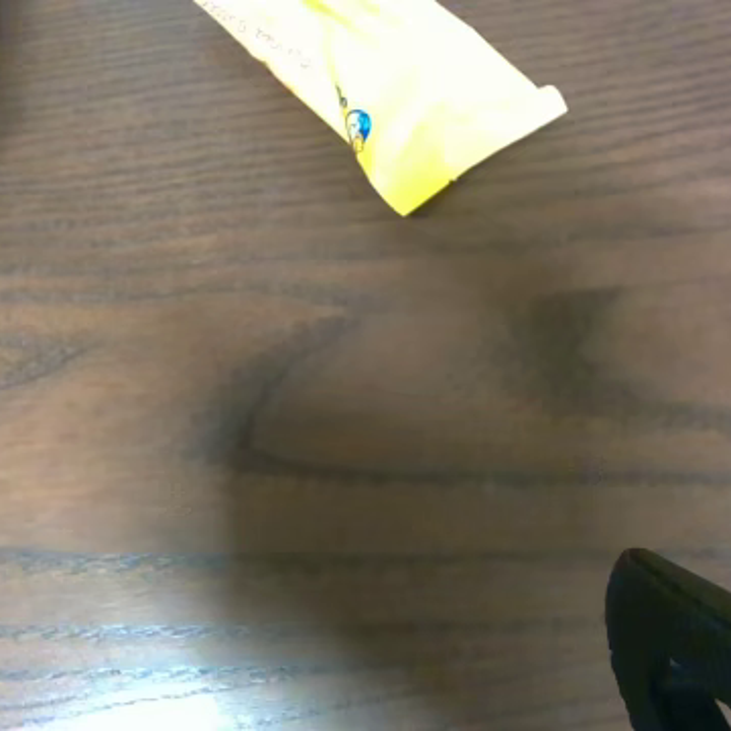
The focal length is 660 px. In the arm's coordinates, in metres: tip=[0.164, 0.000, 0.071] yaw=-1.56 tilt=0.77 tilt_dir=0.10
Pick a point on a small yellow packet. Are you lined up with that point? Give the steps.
Small yellow packet: at (392, 70)
Where the gripper would land if it went straight down: (303, 599)
Gap right in the image ≈ 0.029 m
Gap up in the image ≈ 0.144 m
Image right, in the arm's axes = (cos(yaw), sin(yaw)) = (cos(-1.56), sin(-1.56)) = (0.011, -1.000)
Image up, in the arm's axes = (-sin(yaw), cos(yaw)) = (1.000, 0.011)
Move = gap right · image right + gap up · image up = 0.029 · (0.011, -1.000) + 0.144 · (1.000, 0.011) = (0.144, -0.027) m
Goal = tip + move = (0.164, 0.000) + (0.144, -0.027) = (0.308, -0.027) m
Length of the move = √(0.144² + (-0.027)²) = 0.147 m
Lined up (within 0.02 m)? 0.147 ≥ 0.02, so no
